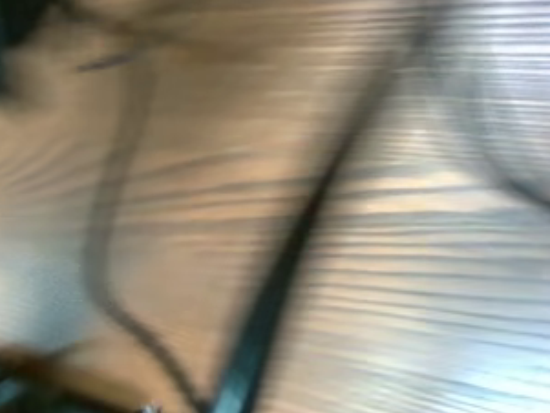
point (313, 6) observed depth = 32 cm.
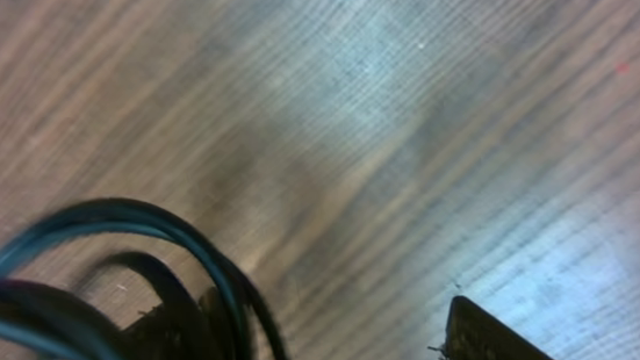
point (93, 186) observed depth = 20 cm.
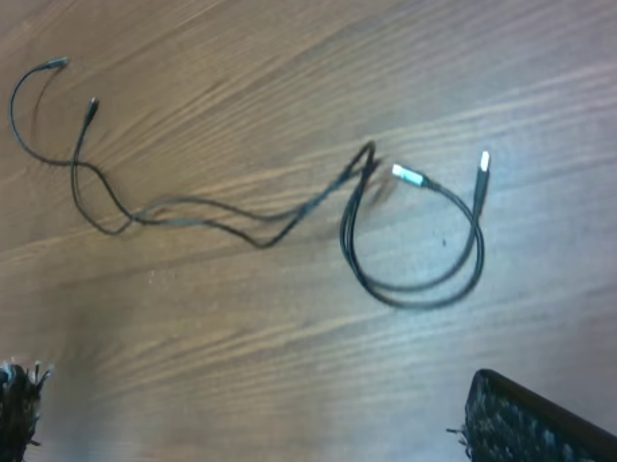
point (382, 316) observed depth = 41 cm.
